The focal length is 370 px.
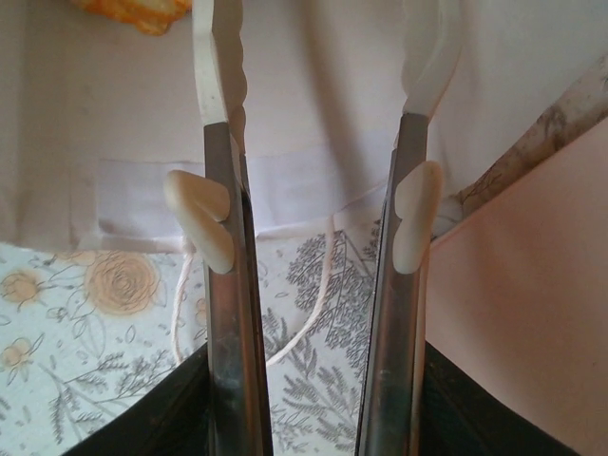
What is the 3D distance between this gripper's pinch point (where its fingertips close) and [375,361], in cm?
2.7

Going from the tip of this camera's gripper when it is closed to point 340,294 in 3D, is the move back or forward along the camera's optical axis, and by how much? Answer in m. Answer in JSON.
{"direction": "forward", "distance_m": 0.133}

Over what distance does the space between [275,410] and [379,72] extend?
22.0 centimetres

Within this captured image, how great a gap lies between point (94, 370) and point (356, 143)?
0.675ft

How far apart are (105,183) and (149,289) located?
67 millimetres

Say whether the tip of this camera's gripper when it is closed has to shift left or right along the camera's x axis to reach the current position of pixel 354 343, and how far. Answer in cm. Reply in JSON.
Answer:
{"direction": "right", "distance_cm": 2.8}

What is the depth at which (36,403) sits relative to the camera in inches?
8.07

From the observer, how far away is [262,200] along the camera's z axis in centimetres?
22.6

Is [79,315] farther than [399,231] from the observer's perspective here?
Yes

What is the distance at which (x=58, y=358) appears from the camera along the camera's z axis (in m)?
0.21

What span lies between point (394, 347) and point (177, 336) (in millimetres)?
177

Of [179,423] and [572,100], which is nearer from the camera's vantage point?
[179,423]

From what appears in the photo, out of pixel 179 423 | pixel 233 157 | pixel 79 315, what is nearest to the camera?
pixel 179 423

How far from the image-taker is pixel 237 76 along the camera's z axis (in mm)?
103

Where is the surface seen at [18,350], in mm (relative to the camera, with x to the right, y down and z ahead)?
(-161, 67, 206)

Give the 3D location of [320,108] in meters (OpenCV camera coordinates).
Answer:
(0.010, -0.077, 0.233)

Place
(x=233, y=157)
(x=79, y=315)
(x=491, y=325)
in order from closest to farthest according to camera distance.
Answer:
(x=233, y=157)
(x=79, y=315)
(x=491, y=325)

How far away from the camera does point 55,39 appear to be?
21.6 centimetres

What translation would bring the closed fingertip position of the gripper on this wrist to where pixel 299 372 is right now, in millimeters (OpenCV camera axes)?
(-5, 53, 128)

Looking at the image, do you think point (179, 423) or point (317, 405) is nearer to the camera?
point (179, 423)

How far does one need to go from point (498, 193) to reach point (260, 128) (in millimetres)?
162

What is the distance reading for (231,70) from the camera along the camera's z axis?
0.10 metres

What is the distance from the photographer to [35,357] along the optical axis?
206 millimetres

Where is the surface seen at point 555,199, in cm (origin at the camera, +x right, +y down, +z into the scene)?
(16.9, -2.2, 24.8)

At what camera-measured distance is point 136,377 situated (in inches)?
8.36

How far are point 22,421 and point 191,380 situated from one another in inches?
8.18

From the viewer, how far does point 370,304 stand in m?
0.23
